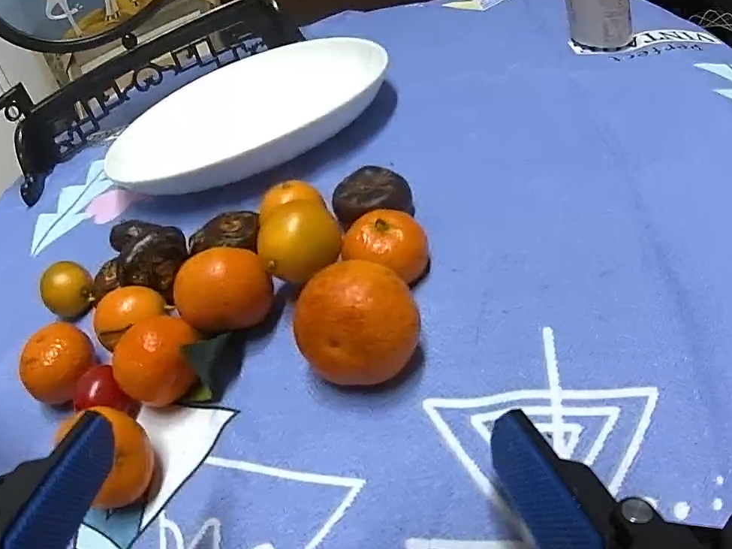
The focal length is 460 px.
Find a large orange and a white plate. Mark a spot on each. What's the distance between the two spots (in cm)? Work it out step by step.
Large orange: at (357, 324), depth ≈ 14.9 cm
White plate: at (269, 107), depth ≈ 40.0 cm
Gap across the image ≈ 17.9 cm
Depth gap = 40.0 - 14.9 = 25.1 cm
Straight-line distance = √(gap across the image² + depth gap²) = √(17.9² + 25.1²) = 30.8 cm
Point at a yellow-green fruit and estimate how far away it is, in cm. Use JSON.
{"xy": [65, 287], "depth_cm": 25.9}
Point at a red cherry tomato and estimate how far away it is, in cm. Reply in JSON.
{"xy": [98, 388], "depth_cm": 18.7}
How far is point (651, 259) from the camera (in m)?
0.158
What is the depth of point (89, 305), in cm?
27.7
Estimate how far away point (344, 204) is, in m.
0.231
